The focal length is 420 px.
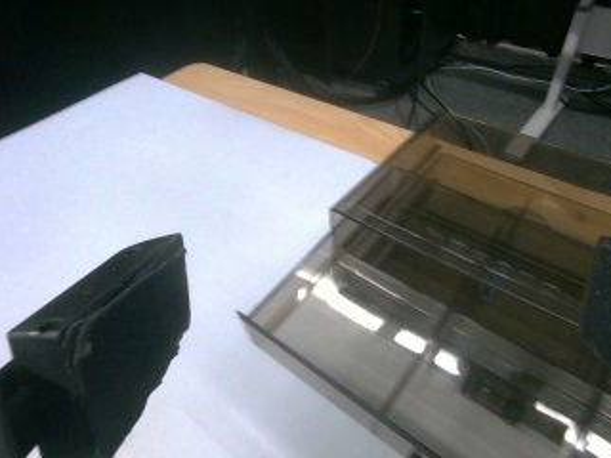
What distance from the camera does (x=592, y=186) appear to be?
9.96 inches

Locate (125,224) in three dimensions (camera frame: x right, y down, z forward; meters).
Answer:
(-0.165, -0.004, 0.398)

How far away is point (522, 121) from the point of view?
1.524 meters

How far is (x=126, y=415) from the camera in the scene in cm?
6.9

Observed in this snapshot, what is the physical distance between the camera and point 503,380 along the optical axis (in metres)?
0.249

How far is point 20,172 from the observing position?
18.69 inches

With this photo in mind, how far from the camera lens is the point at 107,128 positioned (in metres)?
0.526

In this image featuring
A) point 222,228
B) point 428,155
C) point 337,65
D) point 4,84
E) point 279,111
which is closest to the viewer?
point 428,155

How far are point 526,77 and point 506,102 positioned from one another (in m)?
0.234

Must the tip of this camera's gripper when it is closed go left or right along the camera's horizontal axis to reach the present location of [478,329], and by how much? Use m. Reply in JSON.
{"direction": "right", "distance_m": 0.092}

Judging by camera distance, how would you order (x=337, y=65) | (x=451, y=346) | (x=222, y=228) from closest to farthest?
(x=451, y=346)
(x=222, y=228)
(x=337, y=65)

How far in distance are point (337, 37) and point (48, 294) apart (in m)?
1.472

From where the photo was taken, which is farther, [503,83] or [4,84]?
[503,83]

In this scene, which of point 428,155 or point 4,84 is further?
point 4,84

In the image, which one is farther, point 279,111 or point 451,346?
point 279,111

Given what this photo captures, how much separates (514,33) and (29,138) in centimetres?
204.2

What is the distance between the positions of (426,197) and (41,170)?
16.26 inches

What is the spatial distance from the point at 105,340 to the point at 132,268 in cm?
1.4

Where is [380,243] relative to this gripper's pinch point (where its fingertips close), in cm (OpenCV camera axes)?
(3.3, 0.3, 16.6)

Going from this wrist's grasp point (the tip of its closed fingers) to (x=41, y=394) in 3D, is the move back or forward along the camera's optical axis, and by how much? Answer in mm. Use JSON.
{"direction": "back", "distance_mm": 51}

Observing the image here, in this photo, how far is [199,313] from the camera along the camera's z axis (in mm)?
320

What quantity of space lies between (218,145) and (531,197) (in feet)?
1.076

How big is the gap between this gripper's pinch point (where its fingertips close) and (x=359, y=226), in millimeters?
131

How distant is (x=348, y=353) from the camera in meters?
0.282

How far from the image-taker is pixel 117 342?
0.067 meters

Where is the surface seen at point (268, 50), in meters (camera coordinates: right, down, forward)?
(-0.137, -0.678, 1.589)

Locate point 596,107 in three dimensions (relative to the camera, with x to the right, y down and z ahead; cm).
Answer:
(114.5, -47.8, 152.8)
